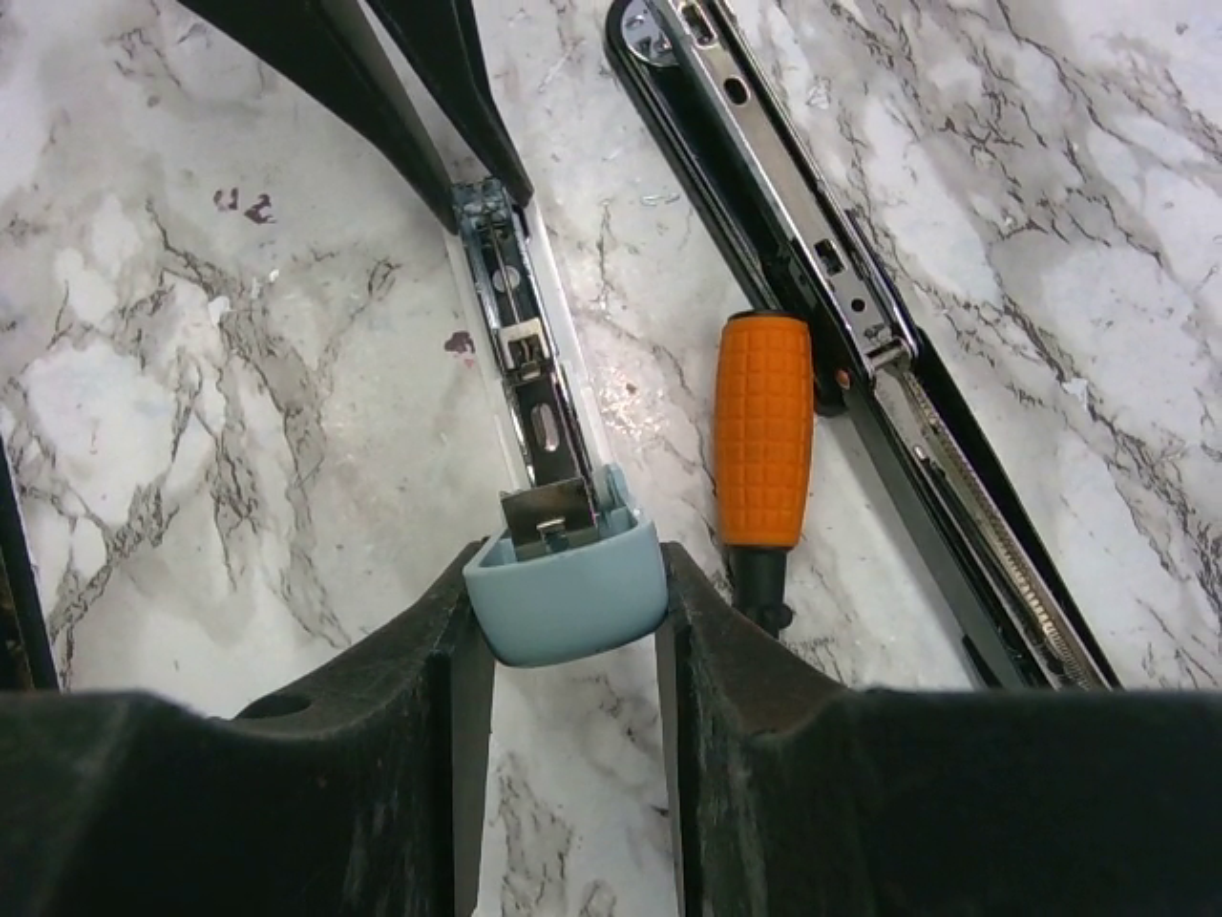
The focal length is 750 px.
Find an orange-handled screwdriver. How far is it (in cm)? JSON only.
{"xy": [766, 371], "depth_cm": 19.8}
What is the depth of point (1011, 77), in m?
0.243
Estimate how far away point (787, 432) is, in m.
0.197
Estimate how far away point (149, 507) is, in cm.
22.0
